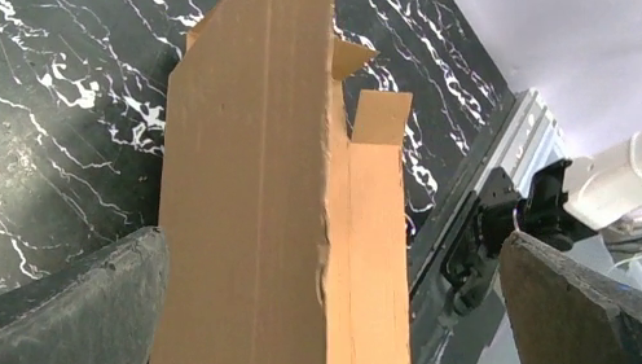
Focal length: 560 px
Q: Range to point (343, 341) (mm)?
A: ~499mm
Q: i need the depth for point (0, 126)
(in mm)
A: ~389mm
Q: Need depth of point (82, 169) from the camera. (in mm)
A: ~417mm
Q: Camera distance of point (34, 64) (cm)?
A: ~41.3cm
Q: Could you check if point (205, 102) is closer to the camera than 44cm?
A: yes
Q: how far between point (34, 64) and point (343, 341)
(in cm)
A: ~33.5cm
